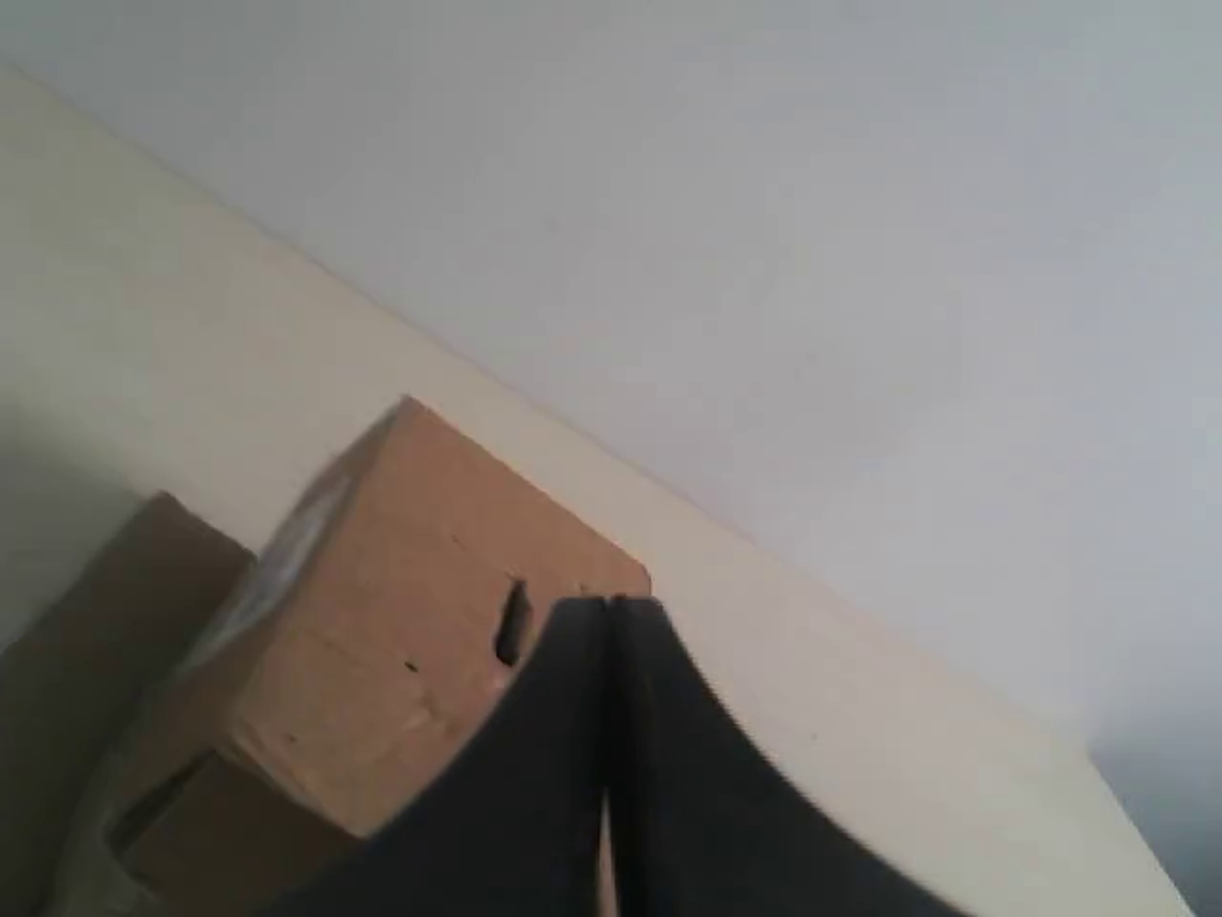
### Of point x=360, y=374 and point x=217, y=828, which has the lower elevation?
point x=360, y=374

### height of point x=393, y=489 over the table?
roughly 4.2 inches

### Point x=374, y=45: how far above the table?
roughly 5.8 inches

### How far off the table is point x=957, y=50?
roughly 14.8 inches

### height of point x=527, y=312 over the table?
roughly 2.4 inches

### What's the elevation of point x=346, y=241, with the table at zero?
roughly 1.2 inches

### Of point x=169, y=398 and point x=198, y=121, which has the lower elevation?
point x=169, y=398

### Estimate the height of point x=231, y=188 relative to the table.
roughly 0.7 inches

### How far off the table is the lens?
roughly 11.0 inches

